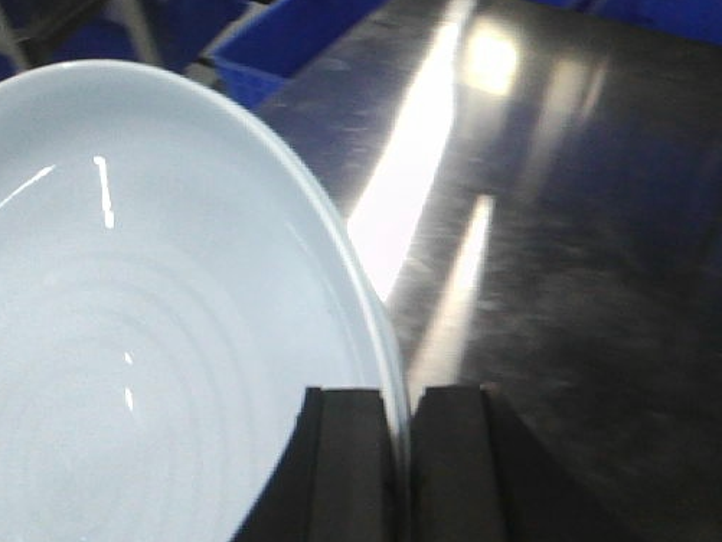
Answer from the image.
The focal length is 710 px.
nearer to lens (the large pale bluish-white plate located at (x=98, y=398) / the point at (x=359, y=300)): point at (x=359, y=300)
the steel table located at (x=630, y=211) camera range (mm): 456
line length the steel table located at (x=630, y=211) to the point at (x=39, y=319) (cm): 37.6
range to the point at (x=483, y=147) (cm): 50.3
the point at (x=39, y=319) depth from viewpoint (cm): 18.5
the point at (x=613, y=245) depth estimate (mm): 434
